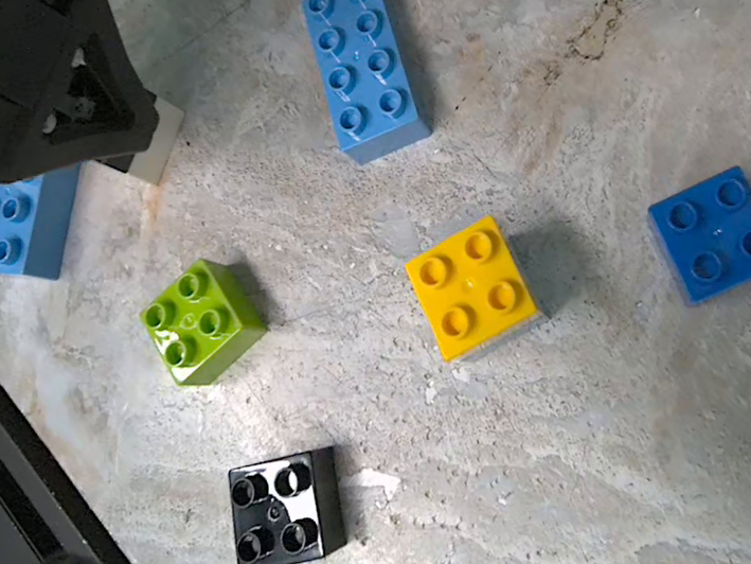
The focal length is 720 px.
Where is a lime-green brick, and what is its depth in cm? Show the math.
Position in the image: (206, 324)
Endpoints: (169, 288), (234, 360)
Size in the image = √((234 - 169)² + (360 - 288)²) = 97 px
True size ≈ 3.4 cm
Depth = focal length · true size / size in the image = 720 · 3.4 / 97 = 25.2 cm
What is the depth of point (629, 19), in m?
0.261
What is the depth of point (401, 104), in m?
0.256
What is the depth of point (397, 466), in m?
0.250
